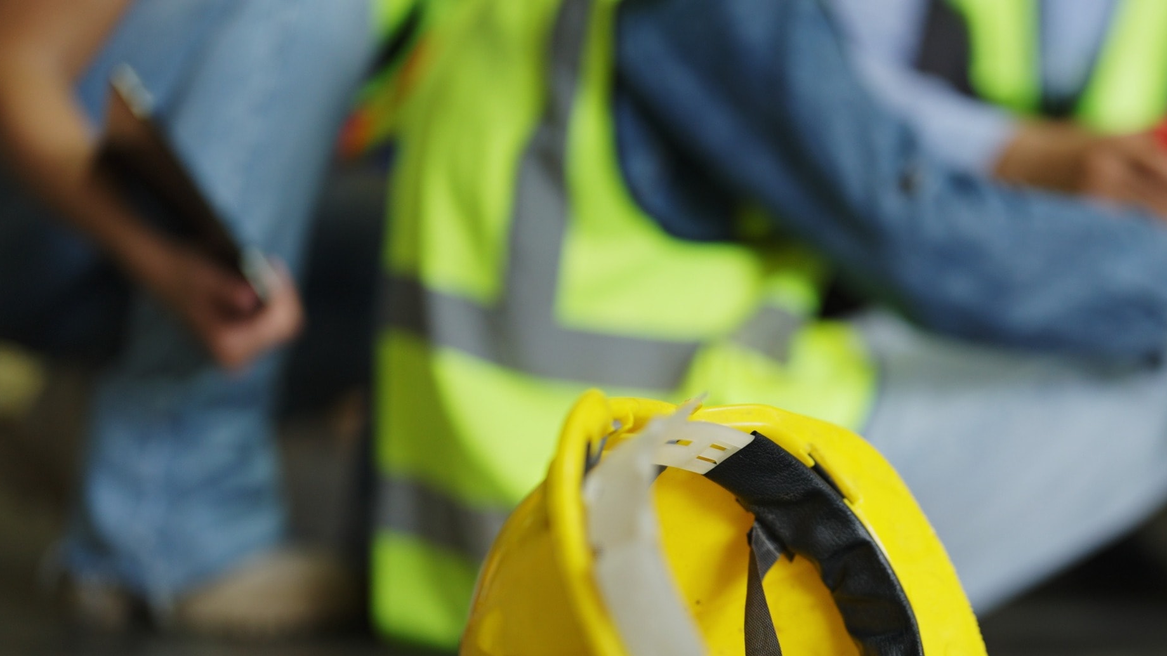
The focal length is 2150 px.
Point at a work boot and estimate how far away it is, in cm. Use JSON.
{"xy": [270, 599], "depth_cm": 213.7}
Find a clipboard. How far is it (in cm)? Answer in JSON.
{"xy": [170, 181], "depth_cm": 185.4}
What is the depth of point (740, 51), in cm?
182.1
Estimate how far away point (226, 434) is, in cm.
213.2
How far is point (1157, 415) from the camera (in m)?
2.10
